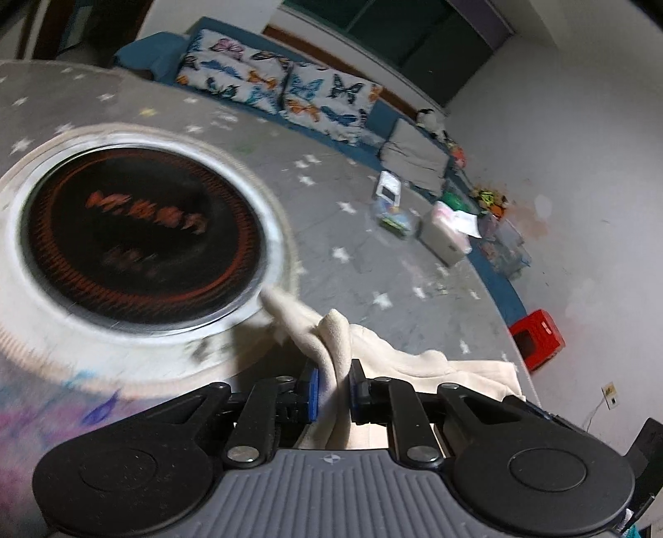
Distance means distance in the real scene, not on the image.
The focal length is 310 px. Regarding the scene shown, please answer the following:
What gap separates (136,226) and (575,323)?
2279 mm

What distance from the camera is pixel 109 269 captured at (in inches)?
7.04

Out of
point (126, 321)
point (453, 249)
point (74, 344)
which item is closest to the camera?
point (74, 344)

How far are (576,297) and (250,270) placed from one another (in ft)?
7.186

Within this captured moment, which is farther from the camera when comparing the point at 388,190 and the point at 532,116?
the point at 532,116

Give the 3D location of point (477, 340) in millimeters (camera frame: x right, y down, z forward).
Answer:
(216, 74, 425)

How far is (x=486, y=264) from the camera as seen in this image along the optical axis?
1.896 m

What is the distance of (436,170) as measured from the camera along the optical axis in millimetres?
2289

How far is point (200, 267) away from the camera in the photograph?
0.761ft

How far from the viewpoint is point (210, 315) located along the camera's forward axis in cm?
21.1

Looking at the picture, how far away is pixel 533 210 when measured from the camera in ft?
6.458

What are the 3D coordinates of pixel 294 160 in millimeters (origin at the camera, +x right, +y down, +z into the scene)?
(-61, -202, 447)

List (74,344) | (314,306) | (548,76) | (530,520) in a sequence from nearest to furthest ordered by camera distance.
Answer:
(530,520)
(74,344)
(314,306)
(548,76)

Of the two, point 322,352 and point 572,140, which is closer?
point 322,352

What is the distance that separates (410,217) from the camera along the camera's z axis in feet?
1.901

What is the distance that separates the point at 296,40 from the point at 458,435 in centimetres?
241.1

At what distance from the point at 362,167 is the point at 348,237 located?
0.305 metres

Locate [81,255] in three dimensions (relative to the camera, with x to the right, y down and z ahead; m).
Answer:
(-0.184, -0.026, 0.168)

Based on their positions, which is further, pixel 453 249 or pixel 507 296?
pixel 507 296

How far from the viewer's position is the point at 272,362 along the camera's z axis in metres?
0.215

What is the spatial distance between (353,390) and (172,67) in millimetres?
1694

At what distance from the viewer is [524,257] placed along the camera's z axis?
1.901 metres

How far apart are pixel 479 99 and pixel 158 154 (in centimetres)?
326.1
